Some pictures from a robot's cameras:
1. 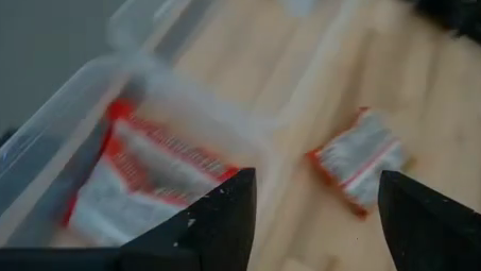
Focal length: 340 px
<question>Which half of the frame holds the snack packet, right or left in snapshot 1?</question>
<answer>Right.</answer>
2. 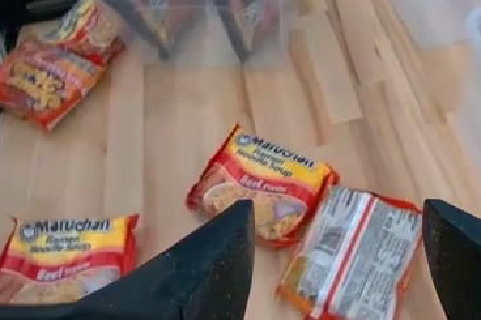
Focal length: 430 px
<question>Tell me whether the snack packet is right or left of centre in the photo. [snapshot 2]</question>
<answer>Left.</answer>
